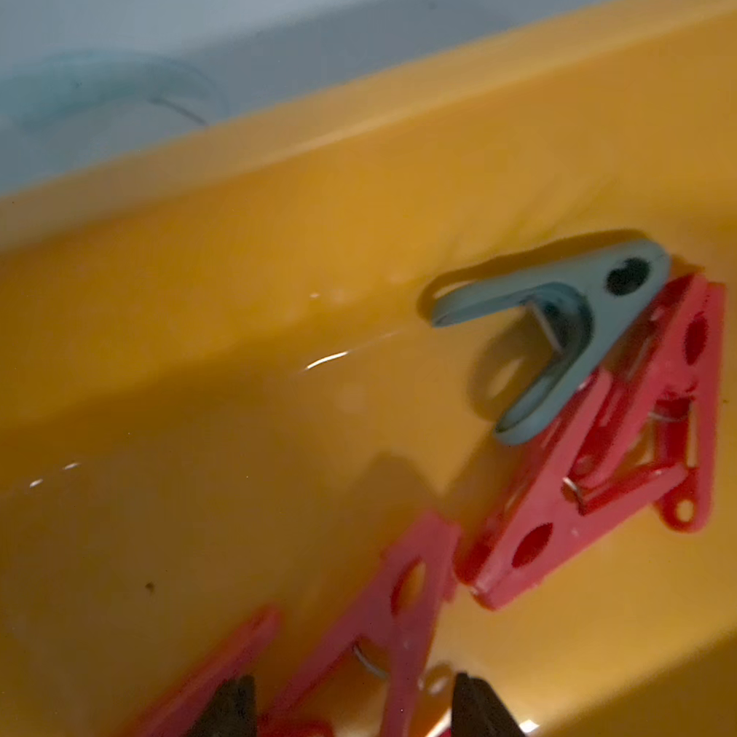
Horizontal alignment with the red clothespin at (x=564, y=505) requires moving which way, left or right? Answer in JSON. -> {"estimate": "right"}
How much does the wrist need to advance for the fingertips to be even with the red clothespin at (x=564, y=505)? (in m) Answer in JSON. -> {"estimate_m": 0.025}
